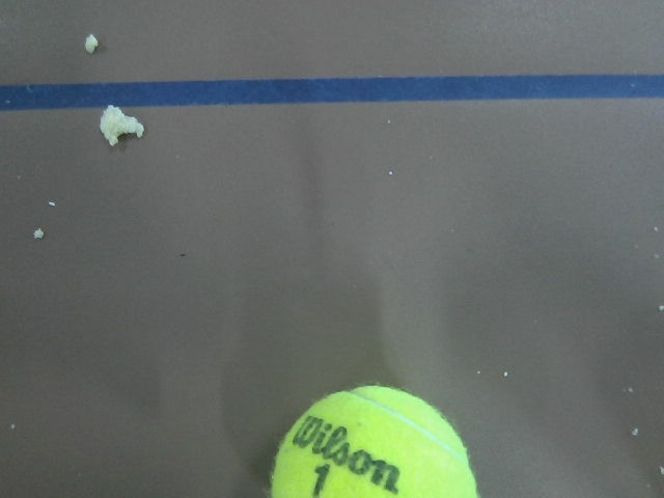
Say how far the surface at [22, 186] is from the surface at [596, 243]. 235 mm or so.
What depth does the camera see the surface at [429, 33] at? About 198 mm from the camera.
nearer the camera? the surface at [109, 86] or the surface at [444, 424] The closer one is the surface at [444, 424].
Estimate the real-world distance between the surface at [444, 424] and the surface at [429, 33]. About 152 mm, straight-line.
